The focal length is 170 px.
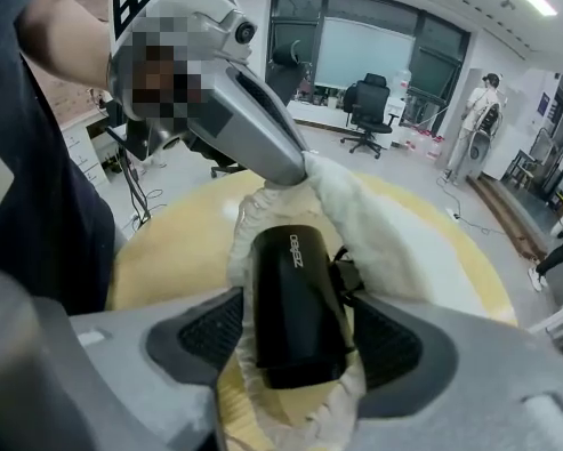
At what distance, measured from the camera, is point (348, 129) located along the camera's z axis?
2872 millimetres

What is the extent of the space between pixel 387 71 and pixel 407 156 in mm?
1610

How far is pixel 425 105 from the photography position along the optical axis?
210.4 centimetres

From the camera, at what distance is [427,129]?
91.49 inches

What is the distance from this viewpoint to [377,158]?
226.8 cm

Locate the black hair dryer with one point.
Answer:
[296, 296]

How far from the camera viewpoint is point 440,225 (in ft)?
0.868

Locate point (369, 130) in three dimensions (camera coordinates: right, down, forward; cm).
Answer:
(123.8, -132.2, 204.6)

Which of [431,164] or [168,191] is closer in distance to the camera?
[168,191]

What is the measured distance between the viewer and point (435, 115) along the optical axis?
2.103 meters

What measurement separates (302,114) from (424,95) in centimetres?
239.1

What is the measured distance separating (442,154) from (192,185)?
3671mm

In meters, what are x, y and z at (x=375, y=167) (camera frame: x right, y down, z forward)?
(1.288, -0.784, 2.101)

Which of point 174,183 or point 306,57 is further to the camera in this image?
point 306,57

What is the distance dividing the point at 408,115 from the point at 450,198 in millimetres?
1832

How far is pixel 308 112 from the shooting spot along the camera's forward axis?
294.0cm

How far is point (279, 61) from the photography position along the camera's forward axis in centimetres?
94.0
